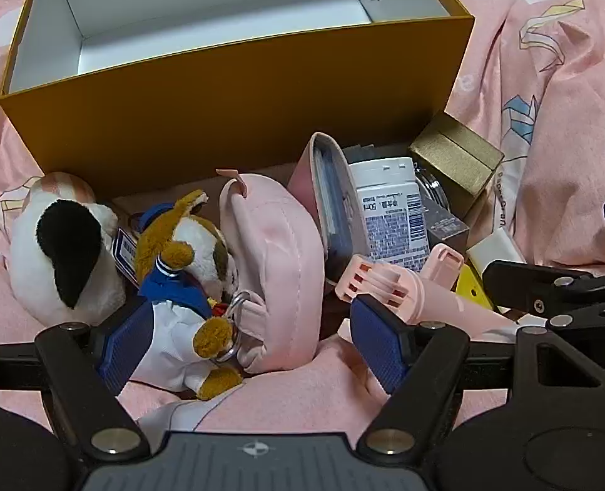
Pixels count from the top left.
depth of the point at (425,392)
Reply in plain English.

The camera is 7.8 centimeters from the point at (425,392).

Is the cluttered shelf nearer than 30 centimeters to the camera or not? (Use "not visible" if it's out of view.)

not visible

Estimate the distance from the camera to the point at (485,217). Reply in plain English.

About 31.0 centimeters from the camera.

